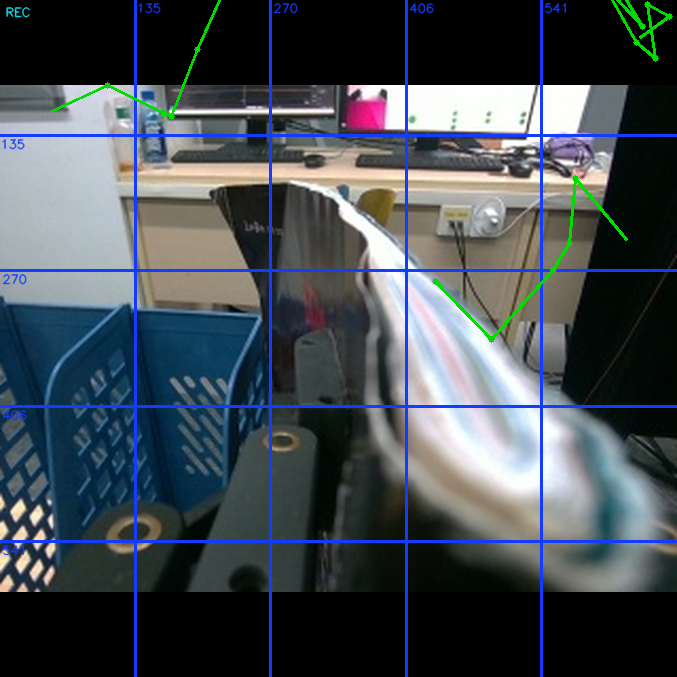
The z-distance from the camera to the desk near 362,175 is 129 centimeters.
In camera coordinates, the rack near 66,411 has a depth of 20 centimeters.
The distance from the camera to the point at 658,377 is 115 centimeters.
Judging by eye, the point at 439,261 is 135 centimeters from the camera.
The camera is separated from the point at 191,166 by 139 centimeters.
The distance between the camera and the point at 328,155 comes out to 151 centimeters.
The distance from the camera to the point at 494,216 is 126 centimeters.
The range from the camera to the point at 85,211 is 132 centimeters.
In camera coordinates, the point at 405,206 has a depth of 127 centimeters.
